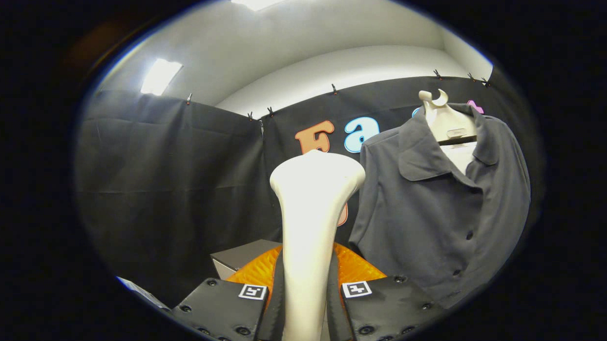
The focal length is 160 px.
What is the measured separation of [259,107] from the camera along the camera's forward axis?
1.913 metres

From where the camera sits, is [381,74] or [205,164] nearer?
[205,164]

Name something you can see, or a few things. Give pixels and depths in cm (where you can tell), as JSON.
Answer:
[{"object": "garment steamer", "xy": [314, 211], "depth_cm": 11.2}, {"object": "pale hanger", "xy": [446, 121]}, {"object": "dark shirt", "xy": [444, 211]}, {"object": "orange mat", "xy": [355, 269], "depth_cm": 8.2}, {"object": "grey box", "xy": [240, 257], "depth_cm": 48.2}]

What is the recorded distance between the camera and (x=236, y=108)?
221.1 cm

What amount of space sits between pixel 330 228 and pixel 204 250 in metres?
0.933

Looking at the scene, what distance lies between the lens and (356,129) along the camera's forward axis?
947mm

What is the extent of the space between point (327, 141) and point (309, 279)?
1034 millimetres

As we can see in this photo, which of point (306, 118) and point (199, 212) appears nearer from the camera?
point (199, 212)

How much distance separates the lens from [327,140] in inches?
41.68

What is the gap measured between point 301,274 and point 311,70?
211.0 centimetres

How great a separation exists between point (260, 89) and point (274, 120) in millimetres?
1118

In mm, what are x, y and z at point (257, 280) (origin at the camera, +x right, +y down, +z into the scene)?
(-28, 75, 71)

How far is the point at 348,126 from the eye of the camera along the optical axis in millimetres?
980

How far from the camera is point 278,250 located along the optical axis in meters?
0.117

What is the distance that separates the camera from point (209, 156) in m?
0.871

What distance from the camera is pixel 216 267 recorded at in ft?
1.484

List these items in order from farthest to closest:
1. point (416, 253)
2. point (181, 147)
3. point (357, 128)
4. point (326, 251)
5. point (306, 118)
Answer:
point (306, 118), point (357, 128), point (181, 147), point (416, 253), point (326, 251)

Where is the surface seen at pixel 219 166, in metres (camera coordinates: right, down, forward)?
(-0.534, -0.034, 0.929)
